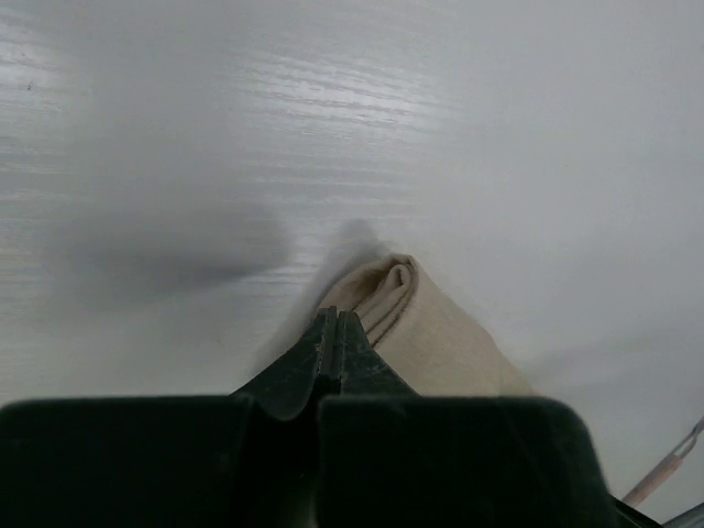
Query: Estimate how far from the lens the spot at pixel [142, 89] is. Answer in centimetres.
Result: 12.4 centimetres.
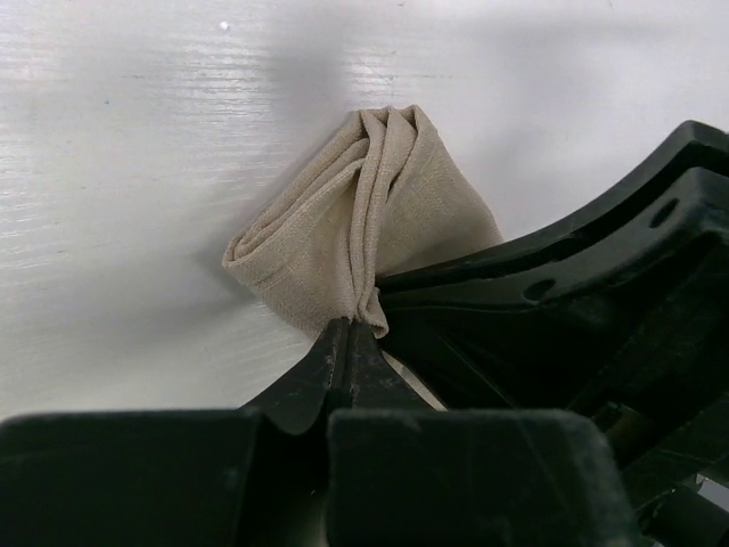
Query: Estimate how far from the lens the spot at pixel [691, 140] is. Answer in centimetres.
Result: 10.7 centimetres.
